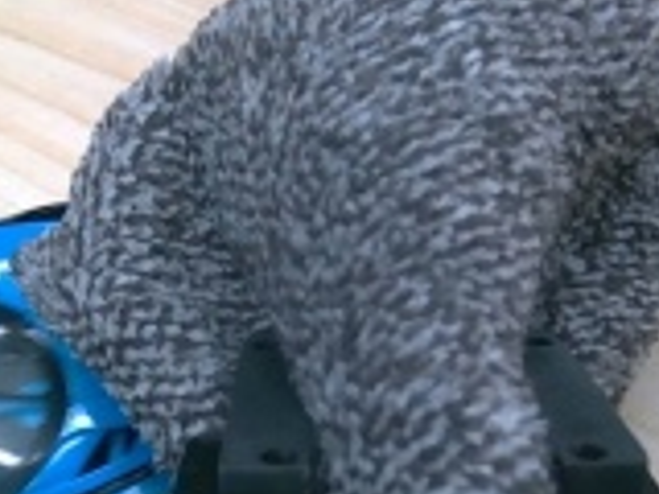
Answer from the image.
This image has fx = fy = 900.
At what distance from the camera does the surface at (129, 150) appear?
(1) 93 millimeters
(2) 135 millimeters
(1) 93 millimeters
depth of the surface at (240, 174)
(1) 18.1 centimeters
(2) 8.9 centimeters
(2) 8.9 centimeters
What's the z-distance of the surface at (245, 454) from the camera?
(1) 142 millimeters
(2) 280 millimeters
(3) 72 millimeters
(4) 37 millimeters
(3) 72 millimeters
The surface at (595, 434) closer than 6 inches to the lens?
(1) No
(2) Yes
(2) Yes
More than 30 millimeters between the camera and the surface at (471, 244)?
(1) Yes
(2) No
(1) Yes
